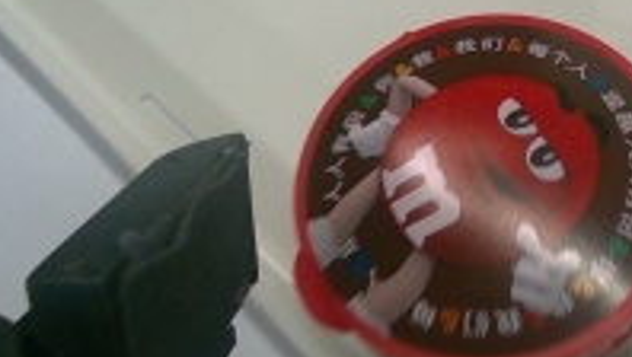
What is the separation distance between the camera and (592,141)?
10.4cm

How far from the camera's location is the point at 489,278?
101mm

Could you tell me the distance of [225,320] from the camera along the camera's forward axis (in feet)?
0.294

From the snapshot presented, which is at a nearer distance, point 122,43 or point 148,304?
point 148,304

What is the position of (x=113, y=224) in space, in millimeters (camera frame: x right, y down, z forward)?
(-20, 5, 79)

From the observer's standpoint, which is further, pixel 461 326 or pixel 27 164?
pixel 27 164

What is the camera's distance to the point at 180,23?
25.4 centimetres

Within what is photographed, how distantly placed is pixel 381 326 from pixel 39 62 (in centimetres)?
17.6

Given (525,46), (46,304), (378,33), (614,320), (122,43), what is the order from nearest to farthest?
(46,304) → (614,320) → (525,46) → (378,33) → (122,43)

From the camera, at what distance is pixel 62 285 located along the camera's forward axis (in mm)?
70

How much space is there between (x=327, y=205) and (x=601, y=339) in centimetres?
4.8

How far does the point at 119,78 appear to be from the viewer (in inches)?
9.86

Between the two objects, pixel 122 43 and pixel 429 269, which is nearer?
pixel 429 269

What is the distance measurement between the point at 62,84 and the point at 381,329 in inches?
6.56

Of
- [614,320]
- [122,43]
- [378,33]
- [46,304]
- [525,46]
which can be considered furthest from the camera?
[122,43]

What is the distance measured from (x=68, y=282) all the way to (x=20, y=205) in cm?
18.3

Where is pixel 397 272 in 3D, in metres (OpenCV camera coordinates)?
(0.013, 0.014, 0.107)

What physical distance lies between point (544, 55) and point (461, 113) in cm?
1.8

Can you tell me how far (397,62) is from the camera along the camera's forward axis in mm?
122

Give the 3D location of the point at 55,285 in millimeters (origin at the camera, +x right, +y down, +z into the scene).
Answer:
(-23, 10, 70)

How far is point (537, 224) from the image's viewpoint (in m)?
0.101

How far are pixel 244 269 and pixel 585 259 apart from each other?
0.158 feet

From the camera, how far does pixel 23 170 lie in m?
0.246
